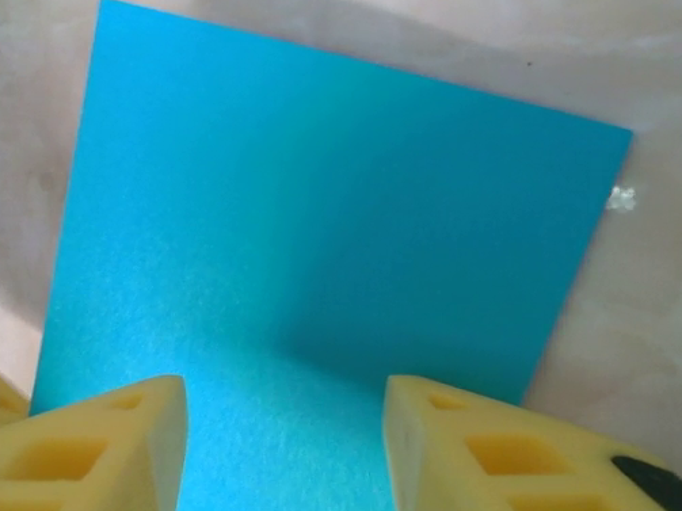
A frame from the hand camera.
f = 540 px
measured fingertip distance to the blue paper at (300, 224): 0.03 m.
